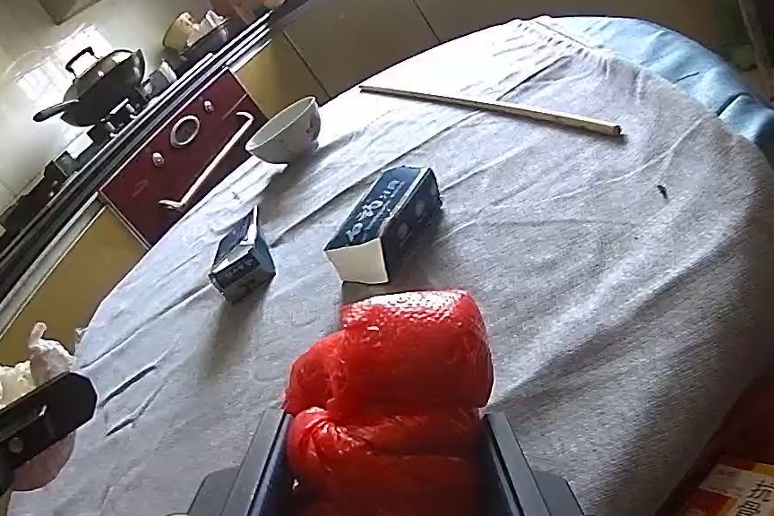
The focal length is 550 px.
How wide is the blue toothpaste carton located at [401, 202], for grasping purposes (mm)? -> roughly 52 millimeters
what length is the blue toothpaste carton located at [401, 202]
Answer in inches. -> Best guess, 4.1 inches.
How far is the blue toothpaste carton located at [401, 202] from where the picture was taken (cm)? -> It's about 38.6 centimeters away.
